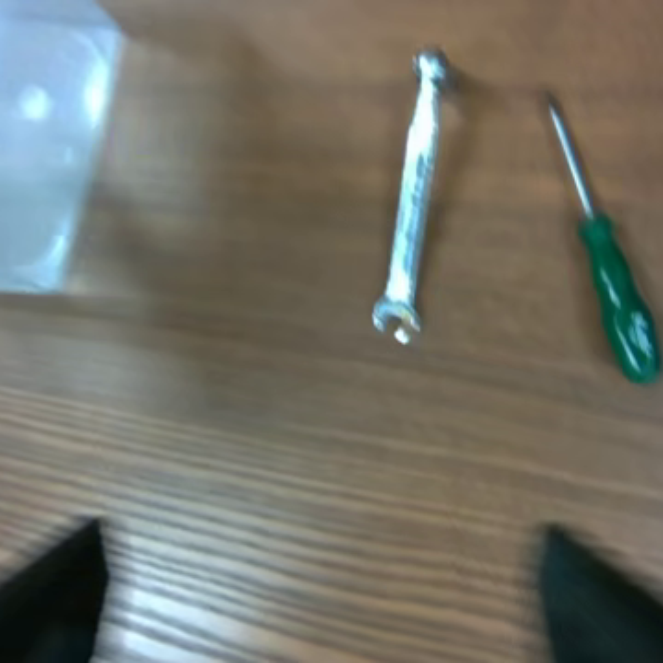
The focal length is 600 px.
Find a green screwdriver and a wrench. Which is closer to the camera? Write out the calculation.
Green screwdriver: at (628, 323), depth ≈ 24.5 cm
Wrench: at (395, 312), depth ≈ 28.4 cm
Comparison: 24.5 < 28.4
Closer to the camera: green screwdriver
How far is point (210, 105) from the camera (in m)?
0.325
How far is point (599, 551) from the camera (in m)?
0.259
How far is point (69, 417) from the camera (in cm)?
34.0
